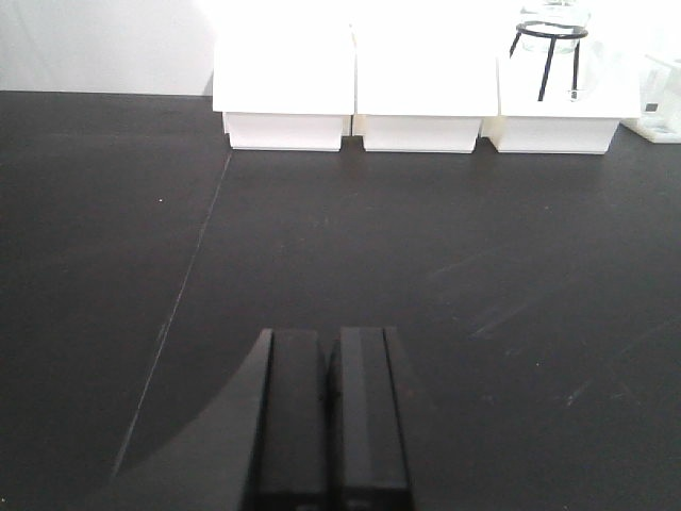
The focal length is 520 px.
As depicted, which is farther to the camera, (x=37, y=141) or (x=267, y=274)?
(x=37, y=141)

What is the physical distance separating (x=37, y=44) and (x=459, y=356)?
0.729 m

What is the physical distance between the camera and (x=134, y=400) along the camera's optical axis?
30.2cm

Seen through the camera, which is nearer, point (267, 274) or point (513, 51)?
point (267, 274)

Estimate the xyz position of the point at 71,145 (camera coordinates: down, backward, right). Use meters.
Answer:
(-0.101, -0.612, -0.295)

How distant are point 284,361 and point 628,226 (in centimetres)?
48.3

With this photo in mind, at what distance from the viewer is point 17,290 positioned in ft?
1.258

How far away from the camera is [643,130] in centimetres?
69.1

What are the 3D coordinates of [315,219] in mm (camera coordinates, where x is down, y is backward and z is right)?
(-12, -483, -11)

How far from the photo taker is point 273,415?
87 mm

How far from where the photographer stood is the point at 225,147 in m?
0.624

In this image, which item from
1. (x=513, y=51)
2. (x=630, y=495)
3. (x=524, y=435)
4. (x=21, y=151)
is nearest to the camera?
(x=630, y=495)

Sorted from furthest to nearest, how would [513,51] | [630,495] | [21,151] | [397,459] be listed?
[513,51]
[21,151]
[630,495]
[397,459]

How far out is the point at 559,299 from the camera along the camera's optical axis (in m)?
0.391

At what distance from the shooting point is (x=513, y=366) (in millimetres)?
332

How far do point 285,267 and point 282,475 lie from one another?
13.43 inches

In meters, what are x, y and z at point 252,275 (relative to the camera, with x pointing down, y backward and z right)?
(0.033, -0.407, -0.058)

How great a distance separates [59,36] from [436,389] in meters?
0.718

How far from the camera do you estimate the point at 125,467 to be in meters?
0.265

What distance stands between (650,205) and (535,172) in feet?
0.377

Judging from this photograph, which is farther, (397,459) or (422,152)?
(422,152)

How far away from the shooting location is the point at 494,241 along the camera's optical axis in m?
0.460

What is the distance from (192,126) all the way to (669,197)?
55.2 centimetres
